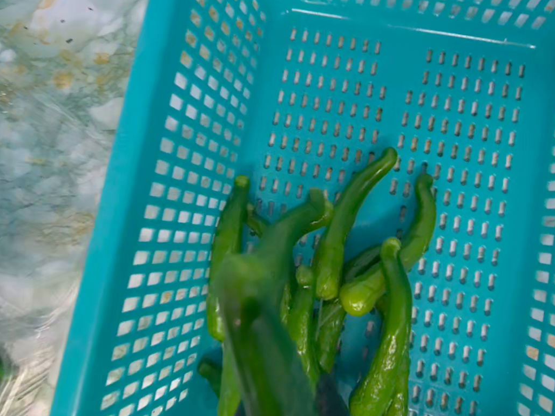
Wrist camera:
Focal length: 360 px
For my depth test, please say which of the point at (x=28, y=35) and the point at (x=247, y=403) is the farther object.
The point at (x=28, y=35).

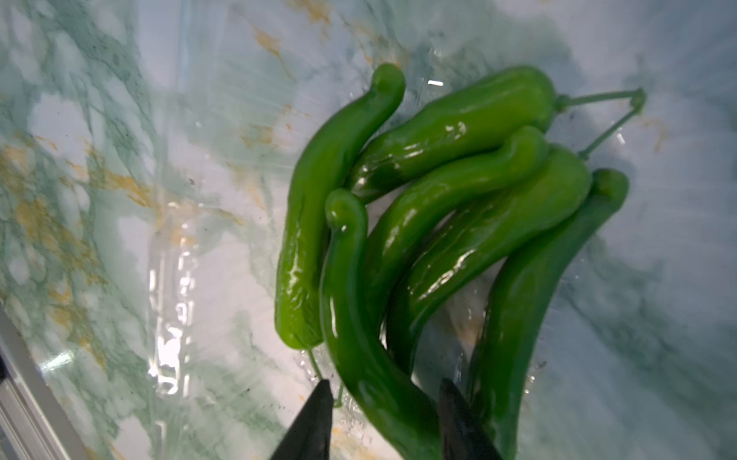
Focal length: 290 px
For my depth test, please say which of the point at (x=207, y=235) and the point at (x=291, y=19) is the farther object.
The point at (x=207, y=235).

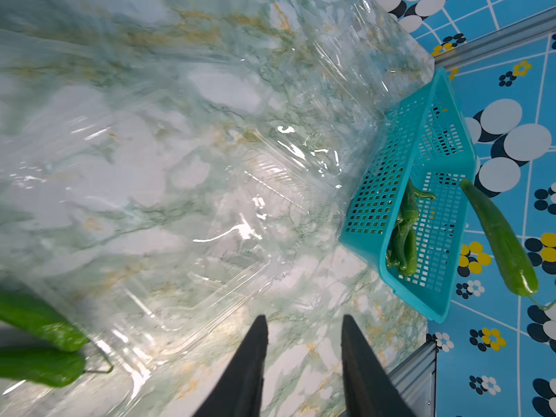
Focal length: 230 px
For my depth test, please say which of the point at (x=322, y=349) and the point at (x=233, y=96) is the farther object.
The point at (x=322, y=349).

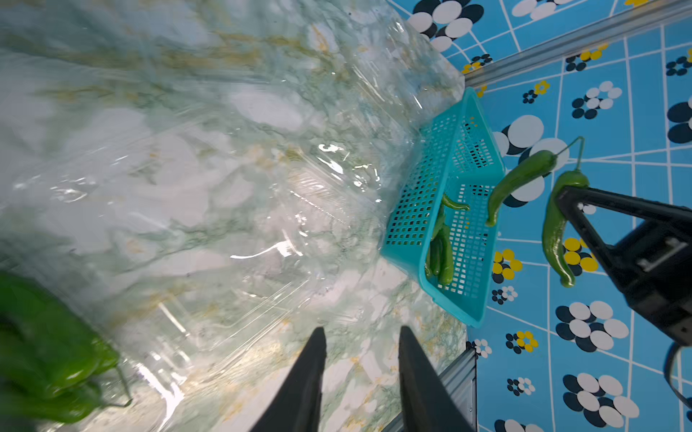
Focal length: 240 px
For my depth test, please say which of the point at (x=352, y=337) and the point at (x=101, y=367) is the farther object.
The point at (x=352, y=337).

